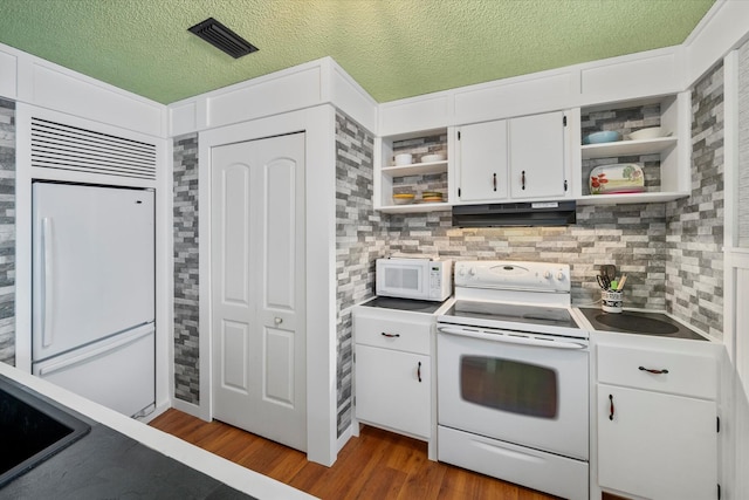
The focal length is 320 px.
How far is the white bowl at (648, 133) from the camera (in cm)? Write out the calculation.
Opposite edges: (628, 135), (663, 131)
True size: about 20.9 cm
Size in pixels = sqrt((663 - 628)^2 + (135 - 131)^2) = 35 px
Depth = focal length * true size / size in pixels = 320 * 20.9 / 35 = 191.1 cm
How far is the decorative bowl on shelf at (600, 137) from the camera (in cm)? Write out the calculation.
Opposite edges: (584, 139), (621, 135)
True size: about 23.1 cm
Size in pixels = sqrt((621 - 584)^2 + (139 - 135)^2) = 37 px
Depth = focal length * true size / size in pixels = 320 * 23.1 / 37 = 199.8 cm
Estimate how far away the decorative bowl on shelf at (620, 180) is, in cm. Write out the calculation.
Opposite edges: (588, 180), (644, 177)
True size: about 35.1 cm
Size in pixels = sqrt((644 - 588)^2 + (180 - 177)^2) = 56 px
Depth = focal length * true size / size in pixels = 320 * 35.1 / 56 = 200.6 cm
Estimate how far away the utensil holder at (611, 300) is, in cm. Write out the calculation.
Opposite edges: (611, 290), (611, 313)
True size: about 14.7 cm
Size in pixels = 313 - 290 = 23 px
Depth = focal length * true size / size in pixels = 320 * 14.7 / 23 = 204.5 cm
